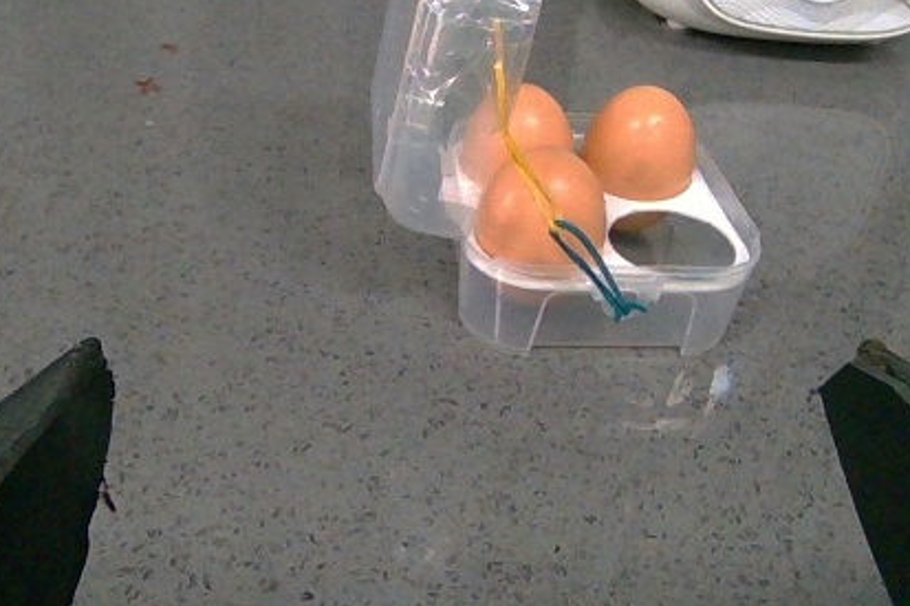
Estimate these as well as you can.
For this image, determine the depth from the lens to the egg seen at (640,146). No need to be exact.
31 cm
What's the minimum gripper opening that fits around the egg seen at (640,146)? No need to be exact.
4 cm
